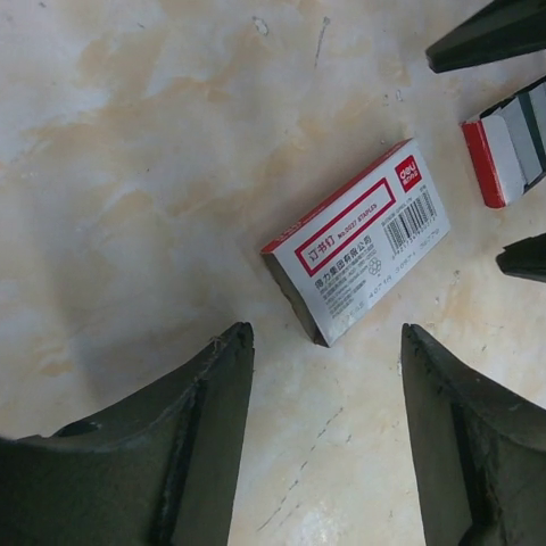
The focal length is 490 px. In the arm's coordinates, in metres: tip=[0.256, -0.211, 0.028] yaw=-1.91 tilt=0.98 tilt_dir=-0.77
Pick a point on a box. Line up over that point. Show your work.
Box: at (346, 253)
Going straight down, the gripper lands at: (309, 333)
Offset right in the image ≈ 0.010 m
Offset up in the image ≈ 0.025 m
Image right, in the arm's axes = (cos(yaw), sin(yaw)) = (cos(-1.91), sin(-1.91)) = (-0.333, -0.943)
Image up, in the arm's axes = (-sin(yaw), cos(yaw)) = (0.943, -0.333)
Move = offset right × image right + offset up × image up = 0.010 × (-0.333, -0.943) + 0.025 × (0.943, -0.333) = (0.020, -0.018) m
New position = tip + move = (0.256, -0.211) + (0.020, -0.018) = (0.276, -0.229) m
Distance to move = √(0.020² + (-0.018)²) = 0.027 m
Already lined up (within 0.02 m)? 0.027 ≥ 0.02, so no
